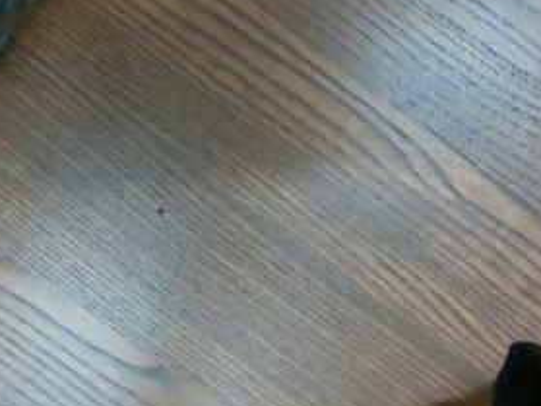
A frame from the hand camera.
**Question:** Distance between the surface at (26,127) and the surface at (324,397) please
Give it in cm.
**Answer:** 19 cm.

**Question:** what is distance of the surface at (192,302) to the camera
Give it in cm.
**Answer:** 30 cm.

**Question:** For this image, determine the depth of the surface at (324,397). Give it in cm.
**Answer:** 31 cm.

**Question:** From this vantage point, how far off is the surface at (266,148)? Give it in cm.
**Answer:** 27 cm.

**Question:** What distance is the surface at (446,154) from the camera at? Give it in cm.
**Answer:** 27 cm.

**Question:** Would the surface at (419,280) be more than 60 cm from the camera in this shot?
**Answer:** No.

